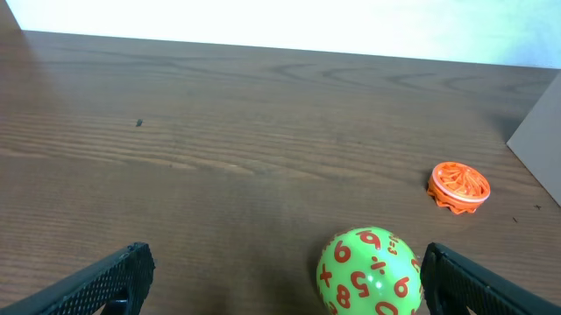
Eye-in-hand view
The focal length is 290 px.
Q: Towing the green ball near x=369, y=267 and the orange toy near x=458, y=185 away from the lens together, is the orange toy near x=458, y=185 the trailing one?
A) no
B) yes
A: A) no
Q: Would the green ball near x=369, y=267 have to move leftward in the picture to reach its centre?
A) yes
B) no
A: A) yes
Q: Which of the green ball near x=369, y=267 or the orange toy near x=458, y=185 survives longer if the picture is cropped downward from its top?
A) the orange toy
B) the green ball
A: B) the green ball
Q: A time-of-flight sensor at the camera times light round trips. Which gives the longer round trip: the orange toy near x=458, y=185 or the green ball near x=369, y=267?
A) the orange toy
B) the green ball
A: A) the orange toy
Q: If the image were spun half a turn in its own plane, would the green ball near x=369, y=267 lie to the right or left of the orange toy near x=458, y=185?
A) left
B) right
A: B) right
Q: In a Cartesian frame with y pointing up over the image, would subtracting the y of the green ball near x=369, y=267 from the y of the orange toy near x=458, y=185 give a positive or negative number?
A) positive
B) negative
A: A) positive
